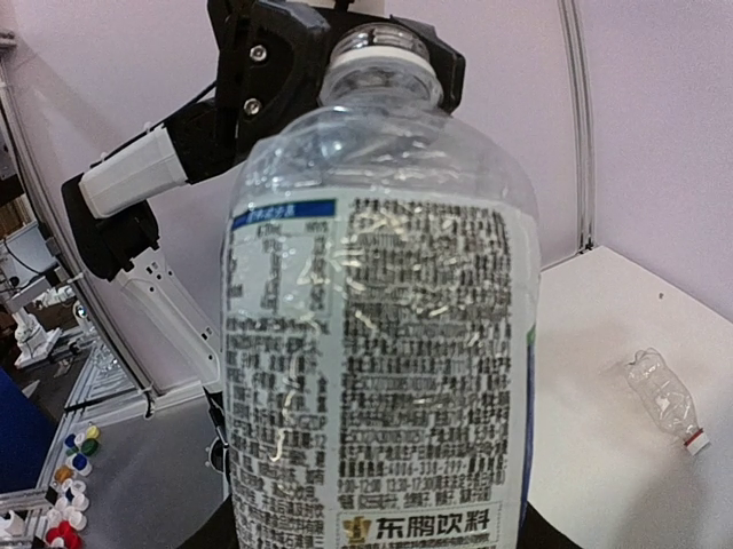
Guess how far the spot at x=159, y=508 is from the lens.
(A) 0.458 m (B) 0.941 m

(A)

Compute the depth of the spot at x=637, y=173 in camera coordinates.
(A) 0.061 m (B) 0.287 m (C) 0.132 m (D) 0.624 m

(D)

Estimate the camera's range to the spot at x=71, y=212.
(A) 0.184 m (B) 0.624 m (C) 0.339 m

(C)

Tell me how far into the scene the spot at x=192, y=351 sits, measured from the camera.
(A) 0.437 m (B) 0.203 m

(A)

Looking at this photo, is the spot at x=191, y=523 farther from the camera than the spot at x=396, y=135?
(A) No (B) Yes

(B)

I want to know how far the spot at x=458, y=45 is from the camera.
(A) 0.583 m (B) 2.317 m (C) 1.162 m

(A)

